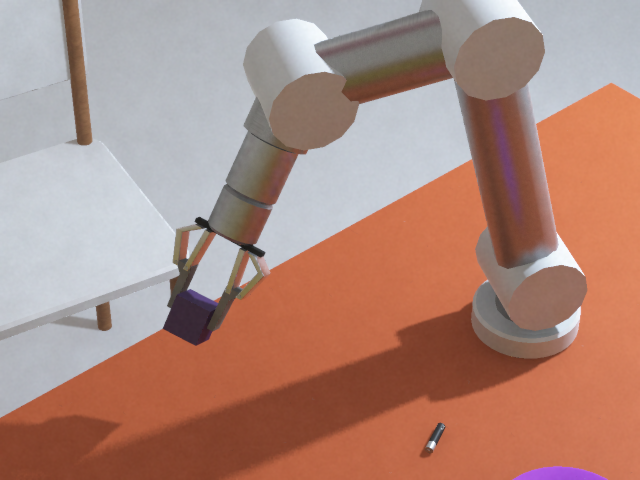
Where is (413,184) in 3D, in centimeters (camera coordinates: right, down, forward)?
(20.8, -12.4, 368.8)

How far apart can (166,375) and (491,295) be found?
1.410ft

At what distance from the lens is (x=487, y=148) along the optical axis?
1.901m

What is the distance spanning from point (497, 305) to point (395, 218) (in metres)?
0.262

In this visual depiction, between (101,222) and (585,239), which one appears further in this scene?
(101,222)

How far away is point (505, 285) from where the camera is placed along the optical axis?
203.9cm

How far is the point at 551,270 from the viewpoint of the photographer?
201.6 cm

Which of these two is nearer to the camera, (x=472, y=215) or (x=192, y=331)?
(x=192, y=331)

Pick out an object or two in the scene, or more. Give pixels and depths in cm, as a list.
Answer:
- cube (190,317): 194.5 cm

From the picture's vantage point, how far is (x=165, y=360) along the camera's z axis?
2091mm

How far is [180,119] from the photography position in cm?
387.8

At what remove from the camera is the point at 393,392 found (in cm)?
204.8

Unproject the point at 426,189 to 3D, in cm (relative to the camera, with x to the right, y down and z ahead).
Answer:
(15.2, -7.2, 236.4)

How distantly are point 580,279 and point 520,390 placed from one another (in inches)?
6.15

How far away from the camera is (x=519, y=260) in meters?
2.020

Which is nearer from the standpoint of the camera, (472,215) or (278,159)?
(278,159)

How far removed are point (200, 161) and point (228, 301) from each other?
72.22 inches

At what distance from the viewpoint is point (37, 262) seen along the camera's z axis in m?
2.767
